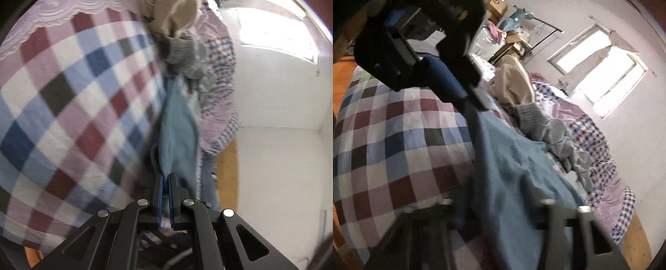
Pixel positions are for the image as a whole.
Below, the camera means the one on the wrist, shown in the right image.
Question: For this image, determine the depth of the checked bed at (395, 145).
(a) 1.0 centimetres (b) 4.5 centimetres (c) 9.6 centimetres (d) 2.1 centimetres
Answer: c

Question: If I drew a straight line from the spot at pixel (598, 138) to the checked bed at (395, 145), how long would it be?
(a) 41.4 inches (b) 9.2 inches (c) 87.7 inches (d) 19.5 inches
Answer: a

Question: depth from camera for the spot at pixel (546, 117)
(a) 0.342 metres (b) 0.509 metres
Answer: a

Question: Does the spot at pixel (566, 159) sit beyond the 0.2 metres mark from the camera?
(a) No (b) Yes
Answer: b

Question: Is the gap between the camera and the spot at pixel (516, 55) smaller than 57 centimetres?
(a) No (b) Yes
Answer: a

